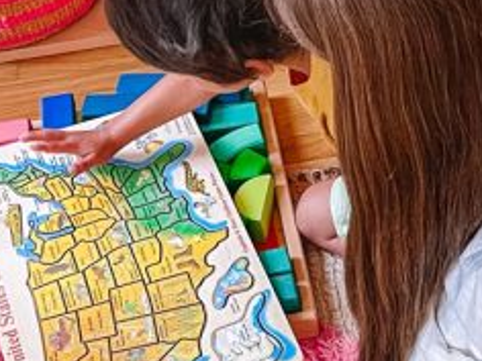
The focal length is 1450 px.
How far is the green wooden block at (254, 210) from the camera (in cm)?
148.4
